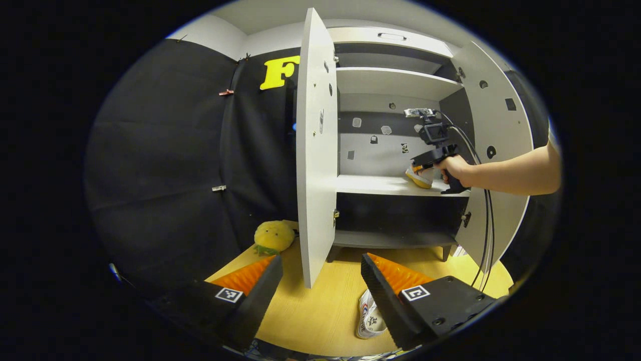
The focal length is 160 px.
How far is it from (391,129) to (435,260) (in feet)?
2.184

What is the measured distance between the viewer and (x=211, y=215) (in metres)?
0.810

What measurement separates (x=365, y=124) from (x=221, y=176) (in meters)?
0.900

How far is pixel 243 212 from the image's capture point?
952 millimetres

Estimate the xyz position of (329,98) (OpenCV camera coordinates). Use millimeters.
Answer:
(21, -221, 321)

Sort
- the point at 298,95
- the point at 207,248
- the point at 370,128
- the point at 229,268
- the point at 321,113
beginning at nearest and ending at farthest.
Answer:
the point at 298,95, the point at 321,113, the point at 229,268, the point at 370,128, the point at 207,248

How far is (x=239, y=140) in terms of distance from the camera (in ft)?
2.826

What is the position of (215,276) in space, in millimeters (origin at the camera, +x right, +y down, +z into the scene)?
(-371, 370, 376)

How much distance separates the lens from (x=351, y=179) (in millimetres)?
599

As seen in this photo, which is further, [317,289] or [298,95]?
[317,289]

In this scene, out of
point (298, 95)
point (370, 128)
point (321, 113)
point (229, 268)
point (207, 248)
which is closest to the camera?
point (298, 95)

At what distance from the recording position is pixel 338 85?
0.551 meters

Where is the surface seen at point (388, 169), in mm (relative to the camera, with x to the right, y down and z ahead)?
(305, -68, 677)

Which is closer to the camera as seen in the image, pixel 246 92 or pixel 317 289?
pixel 317 289

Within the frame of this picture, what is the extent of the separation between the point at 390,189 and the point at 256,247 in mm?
577

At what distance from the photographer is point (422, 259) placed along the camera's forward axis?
468 millimetres

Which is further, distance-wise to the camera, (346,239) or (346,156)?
(346,156)

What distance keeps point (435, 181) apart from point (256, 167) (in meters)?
0.931

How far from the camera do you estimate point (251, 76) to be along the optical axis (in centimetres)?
77.7

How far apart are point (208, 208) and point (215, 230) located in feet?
0.587

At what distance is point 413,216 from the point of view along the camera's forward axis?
2.015 ft

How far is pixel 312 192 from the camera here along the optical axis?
0.827 feet

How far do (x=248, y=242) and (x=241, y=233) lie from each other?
0.089m
